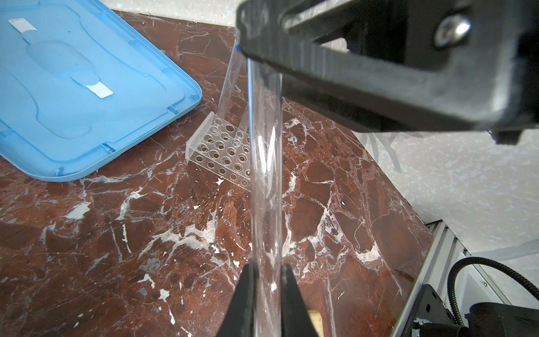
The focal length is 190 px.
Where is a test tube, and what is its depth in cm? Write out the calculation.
Pixel: (266, 146)
Endpoints: (251, 198), (281, 197)
Apparent span = √((281 - 251)² + (198 - 197)²) = 30 px
Actual span ≈ 1.3 cm
Distance = focal length × actual span / apparent span = 190 × 1.3 / 30 = 8.2 cm
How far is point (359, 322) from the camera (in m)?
0.27
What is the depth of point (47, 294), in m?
0.17
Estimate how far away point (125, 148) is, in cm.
24.0
